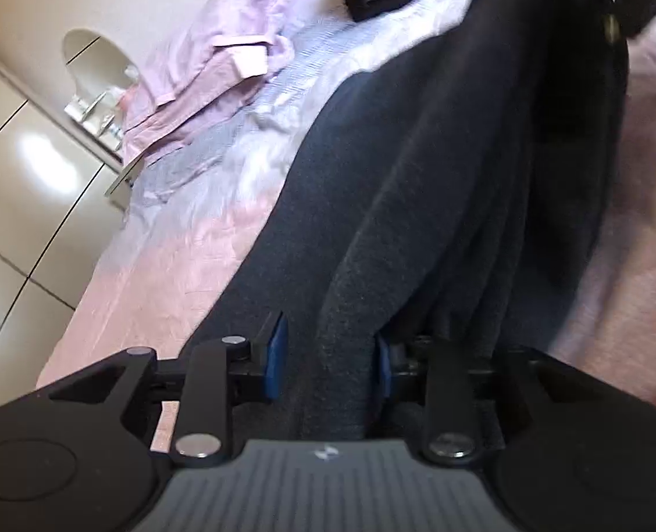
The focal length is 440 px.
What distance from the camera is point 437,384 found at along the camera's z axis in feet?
0.279

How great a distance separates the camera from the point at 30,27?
60.86 inches

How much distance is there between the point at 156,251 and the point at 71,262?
4.898ft

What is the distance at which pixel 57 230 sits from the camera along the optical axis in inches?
76.38

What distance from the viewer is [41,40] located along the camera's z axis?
1.608 metres

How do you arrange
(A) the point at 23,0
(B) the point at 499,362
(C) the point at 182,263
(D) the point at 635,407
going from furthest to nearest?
(A) the point at 23,0, (C) the point at 182,263, (B) the point at 499,362, (D) the point at 635,407

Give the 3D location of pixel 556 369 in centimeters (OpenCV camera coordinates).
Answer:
(5.0, 2.4, 8.4)

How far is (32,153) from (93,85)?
1.776 ft

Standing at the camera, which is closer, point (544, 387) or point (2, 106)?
point (544, 387)

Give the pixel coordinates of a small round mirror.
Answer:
[96,78]

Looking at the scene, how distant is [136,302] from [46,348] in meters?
1.503

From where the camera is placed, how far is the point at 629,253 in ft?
0.521

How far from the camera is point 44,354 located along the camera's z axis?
177.5cm

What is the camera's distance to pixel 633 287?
0.150m

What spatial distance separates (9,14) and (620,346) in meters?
2.556

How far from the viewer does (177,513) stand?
0.050m

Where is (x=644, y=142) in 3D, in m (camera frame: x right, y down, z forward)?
(0.166, -0.060, 0.176)

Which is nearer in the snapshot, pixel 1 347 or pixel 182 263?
pixel 182 263

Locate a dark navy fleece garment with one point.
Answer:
[451, 194]
